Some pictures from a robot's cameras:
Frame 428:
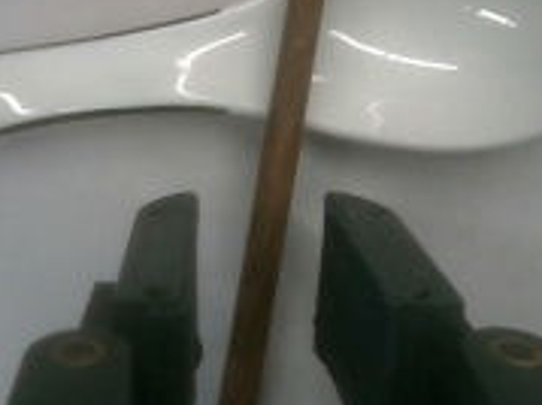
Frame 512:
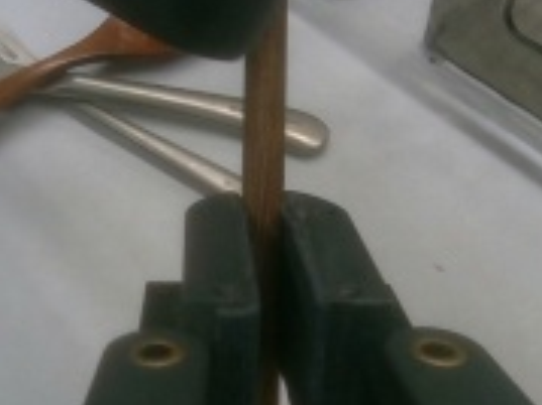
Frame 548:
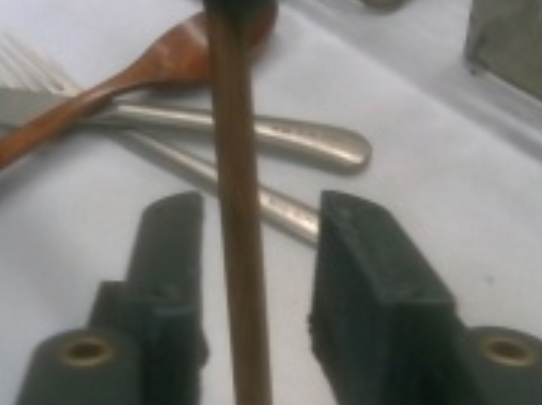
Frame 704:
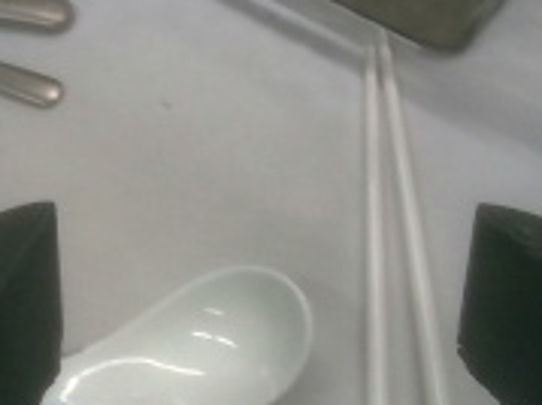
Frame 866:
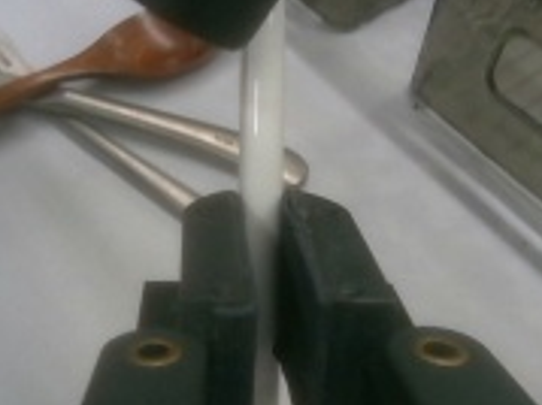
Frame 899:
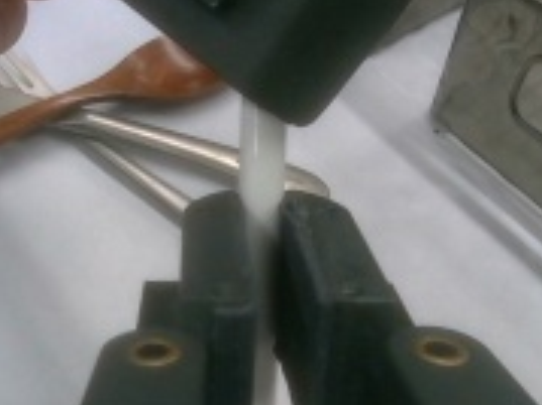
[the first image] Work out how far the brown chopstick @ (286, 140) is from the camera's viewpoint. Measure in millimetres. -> 117
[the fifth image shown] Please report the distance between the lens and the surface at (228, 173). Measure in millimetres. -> 263
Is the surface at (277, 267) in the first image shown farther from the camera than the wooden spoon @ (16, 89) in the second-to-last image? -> no
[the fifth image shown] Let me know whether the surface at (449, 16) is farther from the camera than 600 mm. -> no
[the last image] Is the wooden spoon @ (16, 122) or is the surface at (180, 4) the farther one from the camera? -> wooden spoon @ (16, 122)
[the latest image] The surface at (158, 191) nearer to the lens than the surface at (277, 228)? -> no
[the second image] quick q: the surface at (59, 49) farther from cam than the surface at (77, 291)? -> yes
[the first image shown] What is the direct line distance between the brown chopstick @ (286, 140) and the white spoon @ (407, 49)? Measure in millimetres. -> 26
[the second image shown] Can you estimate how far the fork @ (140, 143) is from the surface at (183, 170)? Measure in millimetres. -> 22
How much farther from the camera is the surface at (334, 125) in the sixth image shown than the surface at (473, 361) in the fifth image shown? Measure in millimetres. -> 219
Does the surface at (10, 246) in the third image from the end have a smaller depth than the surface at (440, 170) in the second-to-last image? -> yes
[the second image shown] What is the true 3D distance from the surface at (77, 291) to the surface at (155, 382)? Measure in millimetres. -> 172
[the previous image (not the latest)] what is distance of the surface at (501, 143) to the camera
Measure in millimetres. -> 259
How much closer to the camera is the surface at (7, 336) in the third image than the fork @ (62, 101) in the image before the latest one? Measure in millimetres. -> 40
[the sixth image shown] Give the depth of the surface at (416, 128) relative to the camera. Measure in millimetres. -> 288
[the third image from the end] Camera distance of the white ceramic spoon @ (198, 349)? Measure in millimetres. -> 189
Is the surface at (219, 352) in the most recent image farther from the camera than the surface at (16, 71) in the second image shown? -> no
